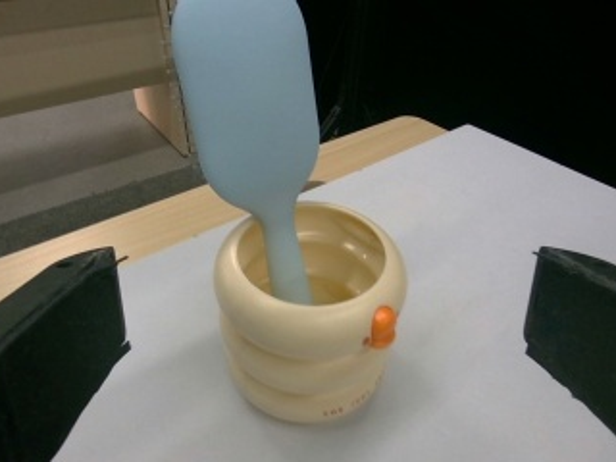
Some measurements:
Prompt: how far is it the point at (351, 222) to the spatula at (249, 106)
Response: 9.3 centimetres.

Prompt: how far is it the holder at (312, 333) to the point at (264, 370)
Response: 4.2 centimetres.

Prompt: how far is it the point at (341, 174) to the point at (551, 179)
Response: 23.7 centimetres.

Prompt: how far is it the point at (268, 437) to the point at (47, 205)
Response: 159.2 centimetres.

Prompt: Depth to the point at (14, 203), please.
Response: 149.7 centimetres.

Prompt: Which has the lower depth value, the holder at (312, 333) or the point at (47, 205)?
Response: The holder at (312, 333).

